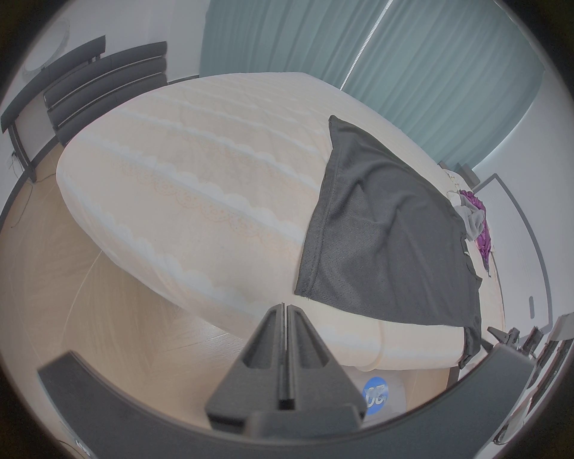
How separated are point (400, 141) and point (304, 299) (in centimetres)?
89.7

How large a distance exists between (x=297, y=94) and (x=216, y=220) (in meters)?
0.527

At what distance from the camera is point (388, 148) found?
430 mm

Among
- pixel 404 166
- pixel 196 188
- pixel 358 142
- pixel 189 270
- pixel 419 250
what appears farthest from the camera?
pixel 404 166

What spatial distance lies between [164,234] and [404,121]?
1831 mm

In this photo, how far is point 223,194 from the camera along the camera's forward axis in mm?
141

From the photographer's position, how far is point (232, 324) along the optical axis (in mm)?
116

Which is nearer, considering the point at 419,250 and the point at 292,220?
the point at 292,220

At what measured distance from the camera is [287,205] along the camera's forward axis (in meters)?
0.161

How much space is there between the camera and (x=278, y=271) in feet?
0.419

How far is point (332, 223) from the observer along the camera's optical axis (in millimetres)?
164

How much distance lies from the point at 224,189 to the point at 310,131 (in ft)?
0.738

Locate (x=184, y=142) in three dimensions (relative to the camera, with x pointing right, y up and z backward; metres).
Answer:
(-0.127, 0.108, -0.156)

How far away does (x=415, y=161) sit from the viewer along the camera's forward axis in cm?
52.6

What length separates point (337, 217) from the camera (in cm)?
17.0

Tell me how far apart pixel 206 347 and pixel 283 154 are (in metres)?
0.558

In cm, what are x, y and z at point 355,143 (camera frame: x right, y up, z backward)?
(15.6, 19.4, -30.5)

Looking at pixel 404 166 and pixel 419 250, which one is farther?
pixel 404 166

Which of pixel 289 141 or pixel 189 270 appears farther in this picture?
pixel 289 141

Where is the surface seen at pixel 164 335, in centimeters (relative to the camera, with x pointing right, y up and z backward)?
(-38.0, -33.0, -34.2)

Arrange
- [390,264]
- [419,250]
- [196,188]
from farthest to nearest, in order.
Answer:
[419,250], [390,264], [196,188]

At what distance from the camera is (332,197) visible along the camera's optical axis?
18.5cm

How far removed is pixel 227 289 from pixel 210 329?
440mm
